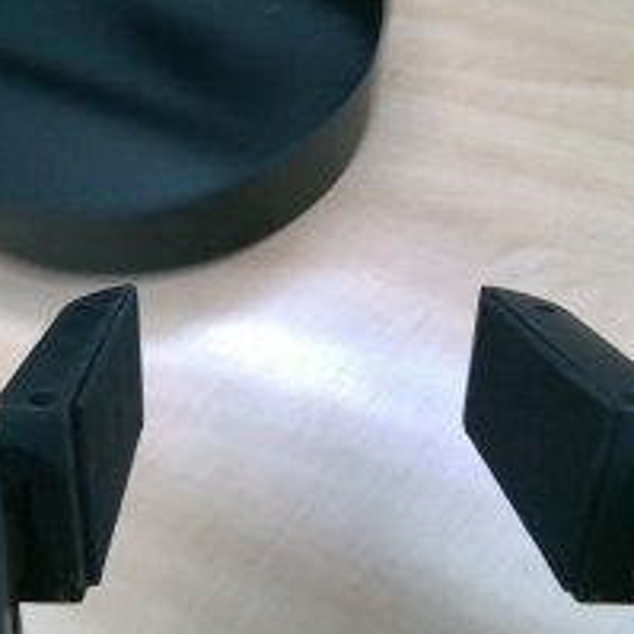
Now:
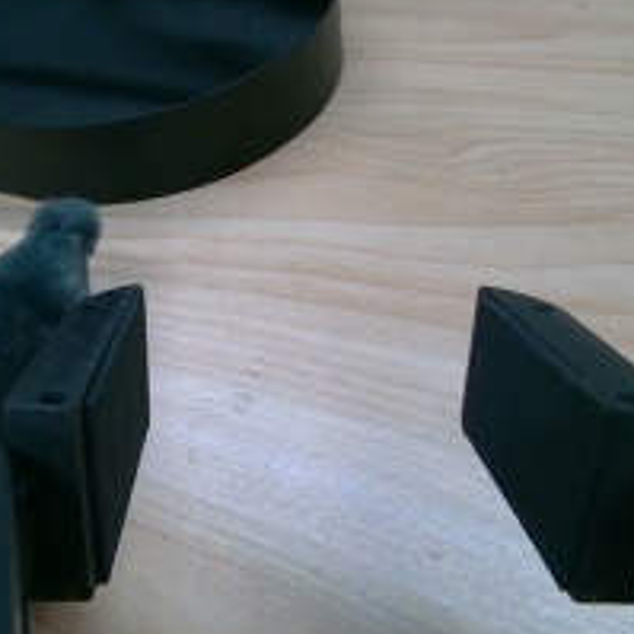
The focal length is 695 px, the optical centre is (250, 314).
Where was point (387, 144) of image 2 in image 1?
[420, 232]
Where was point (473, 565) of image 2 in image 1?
out of view
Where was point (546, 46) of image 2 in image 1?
[612, 100]
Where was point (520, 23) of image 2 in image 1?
[584, 58]
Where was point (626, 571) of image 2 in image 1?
on the gripper
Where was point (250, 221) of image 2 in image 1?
[256, 332]
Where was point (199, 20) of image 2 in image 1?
out of view
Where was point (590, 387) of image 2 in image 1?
on the gripper
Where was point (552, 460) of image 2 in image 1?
on the gripper
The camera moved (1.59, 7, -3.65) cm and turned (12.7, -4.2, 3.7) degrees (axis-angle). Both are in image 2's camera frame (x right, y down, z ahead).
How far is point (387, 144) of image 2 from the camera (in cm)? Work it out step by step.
In image 1: (420, 232)
Lens distortion: small
Corrected for the turn = (420, 232) rotated by (-12.7, 4.2, -3.7) degrees = (474, 374)
Disparity in y = 374 - 144 = 230 px
Pixels from centre = 374 - 314 = 60 px
Depth = (focal length · move down - pixels from centre · move ahead) / disparity = (695 · 7 - 60 · (-3.65)) / 230 = (4865 - (-219)) / 230 = 5084 / 230 = 22.1 cm
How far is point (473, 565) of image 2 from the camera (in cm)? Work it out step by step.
In image 1: out of view, so can't triangulate
Depth ≈ 13.2 cm
